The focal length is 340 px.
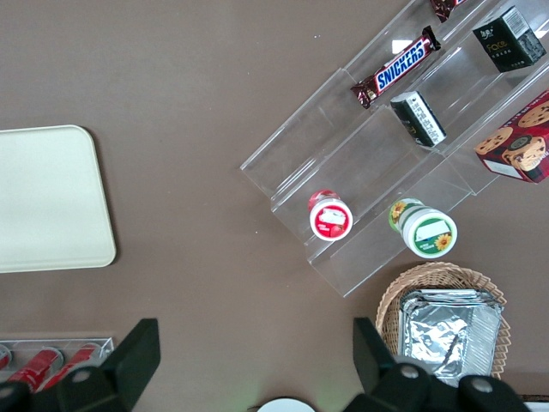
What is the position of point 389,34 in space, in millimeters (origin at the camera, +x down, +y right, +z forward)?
(-257, 166, 521)

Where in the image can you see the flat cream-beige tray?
(47, 198)

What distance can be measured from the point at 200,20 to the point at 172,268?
0.42 m

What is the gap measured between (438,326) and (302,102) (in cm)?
43.9

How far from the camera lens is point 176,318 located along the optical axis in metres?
0.65

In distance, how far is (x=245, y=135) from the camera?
566 mm

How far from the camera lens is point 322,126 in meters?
0.56

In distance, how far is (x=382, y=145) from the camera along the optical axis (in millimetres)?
566

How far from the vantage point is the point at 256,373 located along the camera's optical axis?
0.68 m

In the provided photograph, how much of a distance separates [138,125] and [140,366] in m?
0.52

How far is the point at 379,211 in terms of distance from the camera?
56.2 cm

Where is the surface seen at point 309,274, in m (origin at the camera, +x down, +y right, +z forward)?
(0.130, 0.054, 0.623)

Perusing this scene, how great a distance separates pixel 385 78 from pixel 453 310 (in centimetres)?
39.5

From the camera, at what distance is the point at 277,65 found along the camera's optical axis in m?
0.54

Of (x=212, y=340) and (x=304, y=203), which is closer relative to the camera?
(x=304, y=203)

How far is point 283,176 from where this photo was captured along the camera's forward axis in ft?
1.90

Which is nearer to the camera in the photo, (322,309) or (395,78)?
(395,78)
